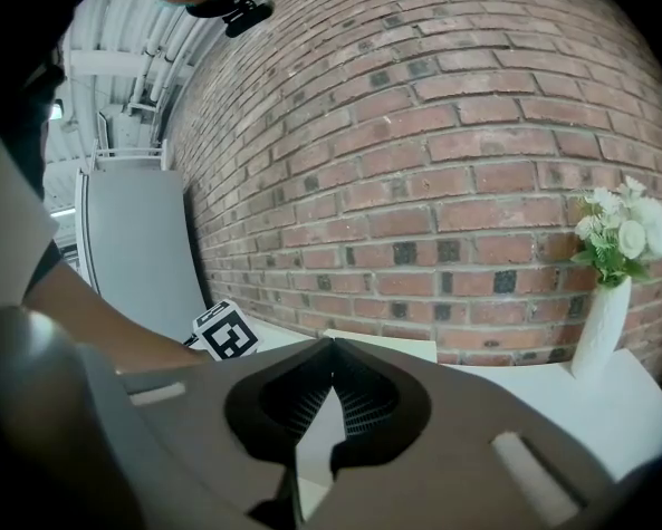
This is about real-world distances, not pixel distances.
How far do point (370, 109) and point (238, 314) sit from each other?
1.346ft

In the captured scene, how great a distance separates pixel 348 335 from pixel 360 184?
32.7 centimetres

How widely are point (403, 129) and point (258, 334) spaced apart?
1.299ft

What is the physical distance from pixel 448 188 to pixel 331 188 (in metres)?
0.223

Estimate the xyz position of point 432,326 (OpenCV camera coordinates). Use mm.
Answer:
(200, 123, 293)

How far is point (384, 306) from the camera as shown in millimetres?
338

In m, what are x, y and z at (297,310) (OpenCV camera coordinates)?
(-0.099, 0.135, 0.485)

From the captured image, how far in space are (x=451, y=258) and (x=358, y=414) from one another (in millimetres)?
277

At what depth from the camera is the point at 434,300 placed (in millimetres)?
281

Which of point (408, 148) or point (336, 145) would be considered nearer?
point (408, 148)

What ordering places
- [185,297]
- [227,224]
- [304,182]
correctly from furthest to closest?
[185,297] → [227,224] → [304,182]

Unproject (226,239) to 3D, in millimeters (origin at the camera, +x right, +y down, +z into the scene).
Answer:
(-424, -101, 618)

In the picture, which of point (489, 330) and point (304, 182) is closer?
point (489, 330)

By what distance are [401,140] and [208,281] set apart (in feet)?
3.543

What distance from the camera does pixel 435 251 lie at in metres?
0.261

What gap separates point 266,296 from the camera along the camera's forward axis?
1.812 ft

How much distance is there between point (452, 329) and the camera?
272 millimetres

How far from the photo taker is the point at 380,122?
24.5 centimetres

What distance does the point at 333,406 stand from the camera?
0.248 metres

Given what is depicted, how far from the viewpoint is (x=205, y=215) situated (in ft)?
2.256

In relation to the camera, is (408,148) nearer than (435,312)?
Yes

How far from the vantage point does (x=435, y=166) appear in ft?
0.737

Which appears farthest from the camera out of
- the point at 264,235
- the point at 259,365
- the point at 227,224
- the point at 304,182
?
the point at 227,224
